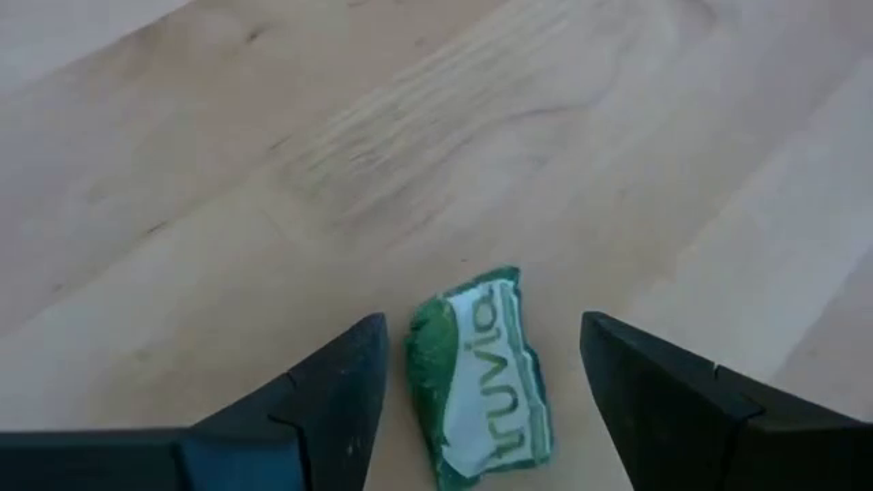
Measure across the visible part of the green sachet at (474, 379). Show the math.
Actual size ~ 2.9 cm
Endpoints: (412, 393), (537, 366)
Apparent size = sqrt((537 - 412)**2 + (393 - 366)**2) = 128 px
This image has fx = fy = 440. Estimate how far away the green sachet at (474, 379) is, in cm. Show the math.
Distance = focal length * actual size / apparent size = 440 * 2.9 / 128 = 10.0 cm
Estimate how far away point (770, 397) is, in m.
0.063
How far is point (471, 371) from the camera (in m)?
0.099
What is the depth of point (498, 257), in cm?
11.5
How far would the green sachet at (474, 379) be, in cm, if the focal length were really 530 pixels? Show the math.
Distance = focal length * actual size / apparent size = 530 * 2.9 / 128 = 12.0 cm
